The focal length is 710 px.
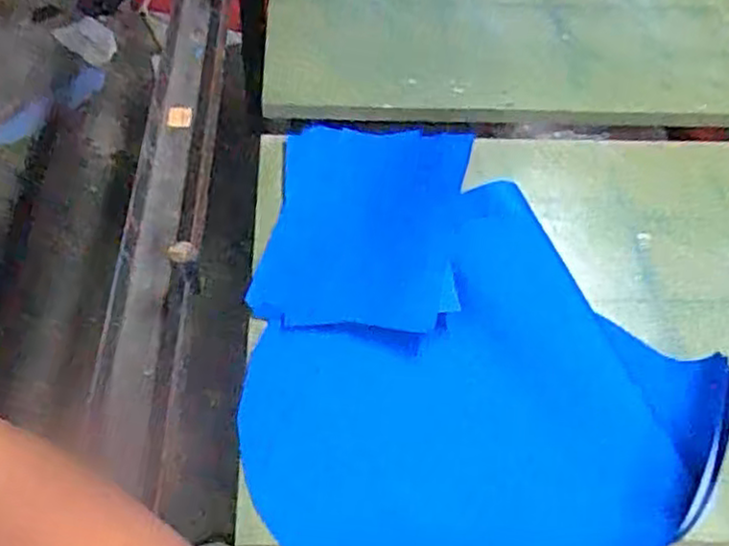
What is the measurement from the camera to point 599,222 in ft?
2.455

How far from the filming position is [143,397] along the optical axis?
59.2 cm

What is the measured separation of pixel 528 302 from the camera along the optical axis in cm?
64.0

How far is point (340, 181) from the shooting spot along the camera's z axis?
79.3 cm

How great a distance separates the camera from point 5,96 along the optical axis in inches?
72.03

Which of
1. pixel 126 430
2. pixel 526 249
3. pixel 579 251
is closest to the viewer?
pixel 126 430

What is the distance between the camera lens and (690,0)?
42.02 inches

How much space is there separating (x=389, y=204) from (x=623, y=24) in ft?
1.965

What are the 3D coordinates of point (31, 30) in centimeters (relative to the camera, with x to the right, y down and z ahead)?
(-97.0, -70.4, 207.4)

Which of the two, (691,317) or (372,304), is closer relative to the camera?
(691,317)

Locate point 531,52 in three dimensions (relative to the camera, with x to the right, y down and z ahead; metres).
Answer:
(0.277, -0.366, 1.218)

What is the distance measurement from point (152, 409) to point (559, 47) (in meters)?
0.914

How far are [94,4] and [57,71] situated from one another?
0.847 feet

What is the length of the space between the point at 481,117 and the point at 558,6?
383 millimetres

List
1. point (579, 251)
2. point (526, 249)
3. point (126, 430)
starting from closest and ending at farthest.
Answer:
point (126, 430) < point (526, 249) < point (579, 251)

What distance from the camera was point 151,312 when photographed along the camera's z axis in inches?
24.01

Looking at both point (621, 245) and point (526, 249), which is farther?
point (621, 245)

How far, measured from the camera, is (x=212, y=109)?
81.6cm

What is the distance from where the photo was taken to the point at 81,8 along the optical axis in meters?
1.988

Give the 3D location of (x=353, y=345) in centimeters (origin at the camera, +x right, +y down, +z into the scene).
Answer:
(-1.0, 6.4, 62.5)

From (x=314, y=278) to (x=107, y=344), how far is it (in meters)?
0.259

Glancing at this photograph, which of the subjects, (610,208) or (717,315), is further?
(610,208)

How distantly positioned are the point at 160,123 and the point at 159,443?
1.179 ft
